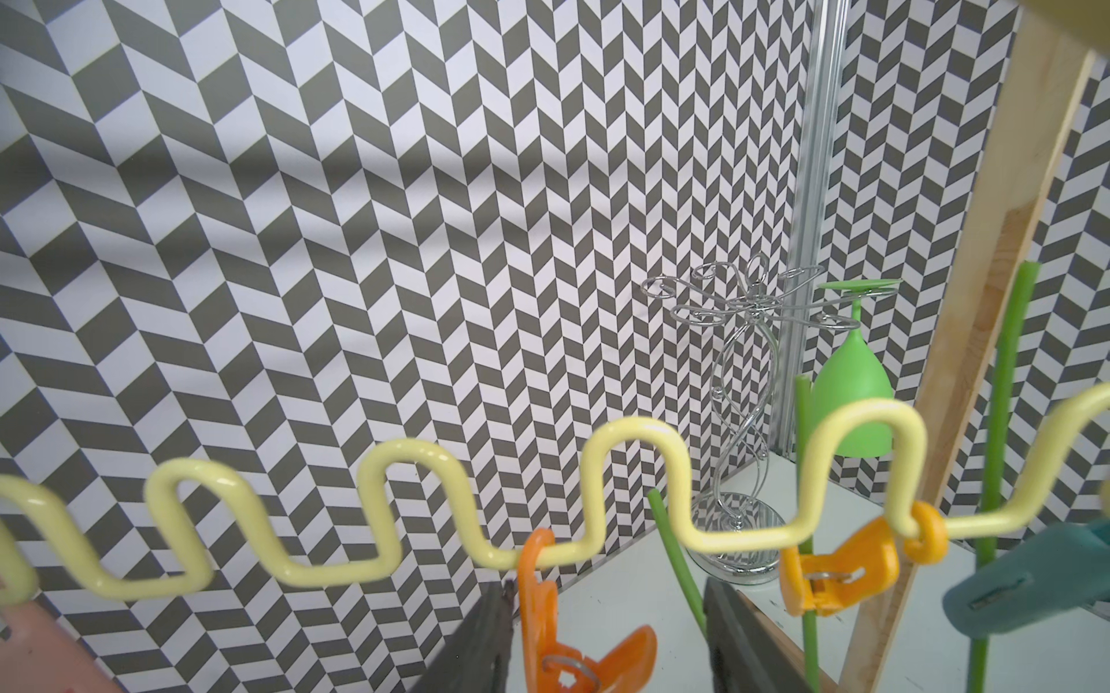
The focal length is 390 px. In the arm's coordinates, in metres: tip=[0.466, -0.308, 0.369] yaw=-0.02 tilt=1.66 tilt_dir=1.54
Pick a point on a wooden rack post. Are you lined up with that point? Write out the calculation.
Wooden rack post: at (1050, 61)
Going straight down, the gripper lands at: (587, 590)
Gap right in the image ~ 0.214 m
Gap up in the image ~ 0.136 m
Image right, in the arm's axes = (cos(yaw), sin(yaw)) = (cos(-0.02), sin(-0.02)) = (1.000, -0.020)
Image up, in the arm's axes = (-sin(yaw), cos(yaw)) = (0.020, 1.000)
Move = gap right * image right + gap up * image up = 0.214 * (1.000, -0.020) + 0.136 * (0.020, 1.000) = (0.217, 0.132) m
New position = tip + move = (0.466, -0.308) + (0.217, 0.132) = (0.683, -0.176) m
Length of the move = sqrt(0.217**2 + 0.132**2) = 0.254 m
Lined up (within 0.02 m)? 0.254 >= 0.02, so no
